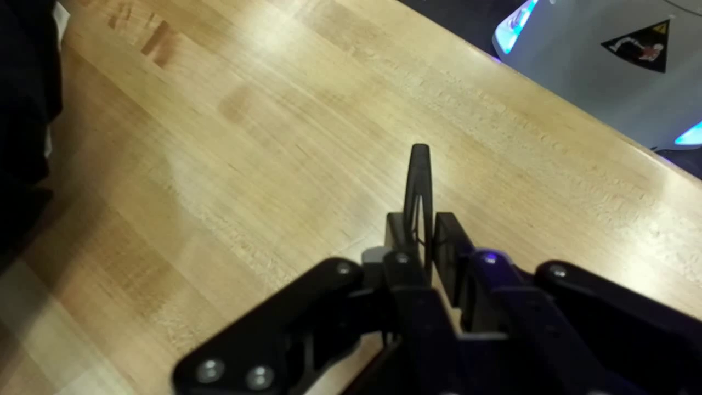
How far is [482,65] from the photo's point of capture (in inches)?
9.35

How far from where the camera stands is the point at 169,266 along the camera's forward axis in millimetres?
214

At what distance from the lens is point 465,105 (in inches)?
9.07

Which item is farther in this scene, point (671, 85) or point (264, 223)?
point (671, 85)

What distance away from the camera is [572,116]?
0.22 metres

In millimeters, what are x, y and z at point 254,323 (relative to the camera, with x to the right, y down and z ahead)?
(-23, 30, 94)

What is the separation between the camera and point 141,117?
0.24 m

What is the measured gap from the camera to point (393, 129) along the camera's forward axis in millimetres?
229

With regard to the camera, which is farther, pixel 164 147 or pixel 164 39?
pixel 164 39

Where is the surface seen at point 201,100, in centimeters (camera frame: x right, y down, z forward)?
(-9.2, -5.9, 24.6)

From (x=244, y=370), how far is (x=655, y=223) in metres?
0.21

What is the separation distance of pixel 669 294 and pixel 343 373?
15.9 centimetres

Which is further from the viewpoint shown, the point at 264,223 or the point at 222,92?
the point at 222,92

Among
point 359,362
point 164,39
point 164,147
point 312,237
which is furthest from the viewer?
point 164,39

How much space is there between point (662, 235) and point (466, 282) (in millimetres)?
138

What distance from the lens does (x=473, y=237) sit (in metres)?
0.21

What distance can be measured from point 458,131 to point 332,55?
9.1cm

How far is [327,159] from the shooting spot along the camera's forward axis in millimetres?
227

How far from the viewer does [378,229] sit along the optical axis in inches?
8.34

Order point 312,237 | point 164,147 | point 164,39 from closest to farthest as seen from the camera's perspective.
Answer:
1. point 312,237
2. point 164,147
3. point 164,39

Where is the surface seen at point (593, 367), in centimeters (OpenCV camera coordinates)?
(4.4, 3.1, 7.4)

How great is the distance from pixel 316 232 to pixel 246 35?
13.9 centimetres

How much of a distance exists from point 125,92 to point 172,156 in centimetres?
5.9
